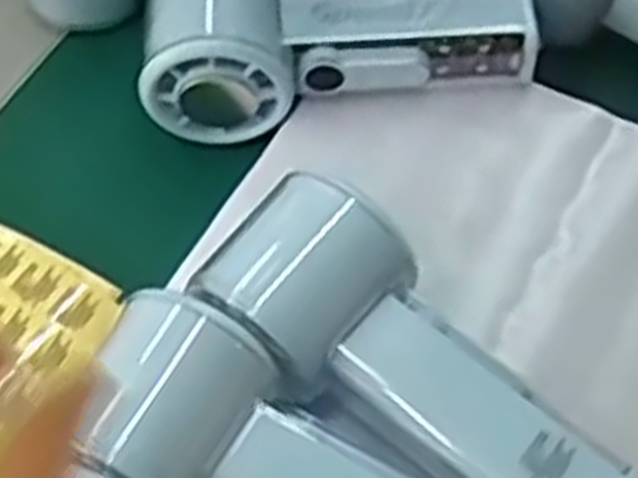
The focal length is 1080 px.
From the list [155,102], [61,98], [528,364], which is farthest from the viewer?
[61,98]

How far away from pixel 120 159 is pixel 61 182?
29 mm

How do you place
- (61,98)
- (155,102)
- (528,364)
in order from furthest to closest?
(61,98) → (155,102) → (528,364)

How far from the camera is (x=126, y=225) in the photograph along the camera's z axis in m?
0.52

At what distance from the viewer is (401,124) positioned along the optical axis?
1.423ft

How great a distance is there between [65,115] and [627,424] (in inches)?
11.15

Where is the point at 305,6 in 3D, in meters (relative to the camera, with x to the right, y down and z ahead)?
(-0.005, -0.092, 0.433)

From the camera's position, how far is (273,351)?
0.34 meters

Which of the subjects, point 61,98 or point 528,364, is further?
point 61,98

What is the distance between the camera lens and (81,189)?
513 mm

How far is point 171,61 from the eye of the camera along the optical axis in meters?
0.41

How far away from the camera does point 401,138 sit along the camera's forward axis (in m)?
0.43

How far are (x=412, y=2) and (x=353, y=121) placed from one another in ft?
0.17

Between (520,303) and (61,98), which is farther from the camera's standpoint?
(61,98)

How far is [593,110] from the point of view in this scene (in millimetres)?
439

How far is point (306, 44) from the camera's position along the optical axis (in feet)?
1.39

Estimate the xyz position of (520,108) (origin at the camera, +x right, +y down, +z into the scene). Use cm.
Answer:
(8.3, -5.4, 44.2)

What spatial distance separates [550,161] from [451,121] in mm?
43

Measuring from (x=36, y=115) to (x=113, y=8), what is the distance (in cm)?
6.3

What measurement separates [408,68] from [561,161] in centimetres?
7.1

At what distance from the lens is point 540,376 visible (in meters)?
0.38

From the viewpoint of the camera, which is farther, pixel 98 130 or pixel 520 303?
pixel 98 130

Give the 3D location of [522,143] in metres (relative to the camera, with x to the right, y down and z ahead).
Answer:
(0.082, -0.038, 0.433)
